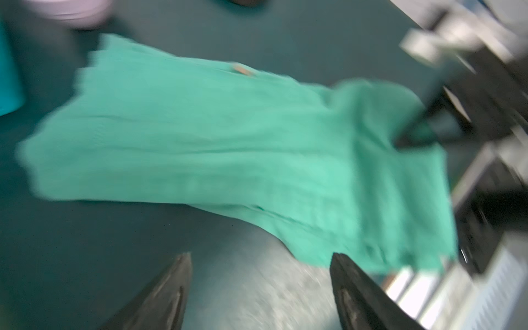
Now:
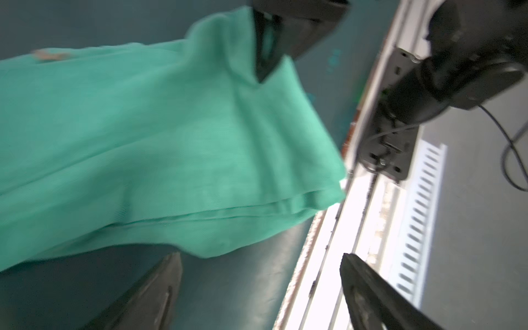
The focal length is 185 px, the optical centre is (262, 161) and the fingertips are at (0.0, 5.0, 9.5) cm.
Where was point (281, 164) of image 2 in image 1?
[393, 218]
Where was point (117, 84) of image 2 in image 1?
[276, 105]
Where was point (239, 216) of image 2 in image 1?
[339, 244]
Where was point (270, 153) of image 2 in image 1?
[383, 204]
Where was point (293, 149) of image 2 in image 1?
[411, 212]
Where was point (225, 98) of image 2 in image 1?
[344, 143]
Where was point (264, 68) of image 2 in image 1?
[408, 142]
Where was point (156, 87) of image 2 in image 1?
[302, 118]
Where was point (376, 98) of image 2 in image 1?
[470, 196]
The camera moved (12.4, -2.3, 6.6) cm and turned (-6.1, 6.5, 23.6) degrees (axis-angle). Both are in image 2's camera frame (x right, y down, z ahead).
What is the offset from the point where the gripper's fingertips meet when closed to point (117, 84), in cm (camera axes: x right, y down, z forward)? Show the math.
Match in image 1: (276, 105)
Lens distortion: small
Without the rotation = (276, 105) rotated by (6.1, -6.5, -23.6) degrees = (227, 86)
Disparity in x = 227 - 117 = 110 px
Pixels from centre = 227 - 262 = -35 px
Depth = (focal length * move right - pixels from centre * move ahead) / disparity = (185 * 12.4 - (-35) * 6.6) / 110 = (2294 - (-231)) / 110 = 2525 / 110 = 23.0 cm
Right of the camera ~ -18.2 cm
Down from the camera ~ -9.0 cm
From the fingertips = (right, down, depth) - fingertips = (-18.2, -9.0, 23.0) - (0.0, 5.0, 9.5) = (-18.2, -14.0, 13.5) cm
Between the fingers? no
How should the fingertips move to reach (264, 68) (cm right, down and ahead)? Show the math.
Match in image 1: (408, 142)
Lens distortion: small
Without the rotation = (408, 142) rotated by (6.1, -6.5, -23.6) degrees = (359, 74)
Disparity in x = 359 - 264 = 95 px
Pixels from centre = 359 - 262 = 97 px
Depth = (focal length * move right - pixels from centre * move ahead) / disparity = (185 * 12.4 - 97 * 6.6) / 95 = (2294 - 640.2) / 95 = 1653.8 / 95 = 17.4 cm
Right of the camera ~ 0.2 cm
Down from the camera ~ -8.3 cm
From the fingertips = (right, down, depth) - fingertips = (0.2, -8.3, 17.4) - (0.0, 5.0, 9.5) = (0.2, -13.3, 7.9) cm
Between the fingers? no
